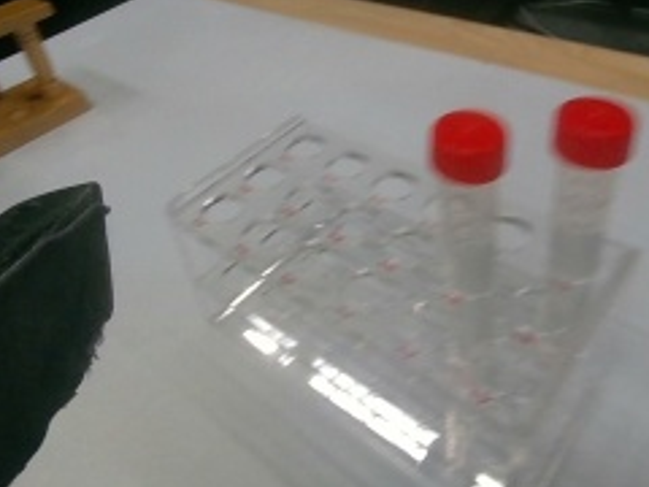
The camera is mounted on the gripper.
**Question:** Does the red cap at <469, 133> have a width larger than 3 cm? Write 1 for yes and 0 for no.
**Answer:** 0

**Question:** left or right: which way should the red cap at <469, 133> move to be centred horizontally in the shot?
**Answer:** left

